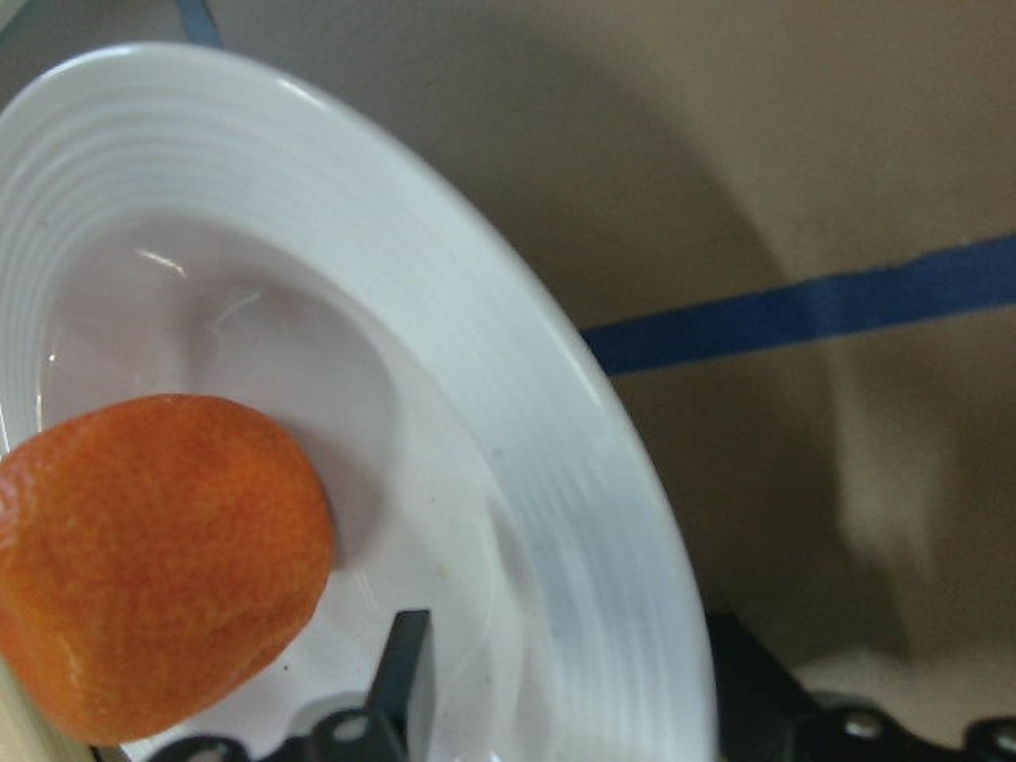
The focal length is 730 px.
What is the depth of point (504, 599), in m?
0.164
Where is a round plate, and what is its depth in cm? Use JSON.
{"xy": [216, 230], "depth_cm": 14.9}
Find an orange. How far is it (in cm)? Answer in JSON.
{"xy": [167, 524], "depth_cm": 14.3}
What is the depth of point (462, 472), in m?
0.159
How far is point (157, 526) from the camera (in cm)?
14.2
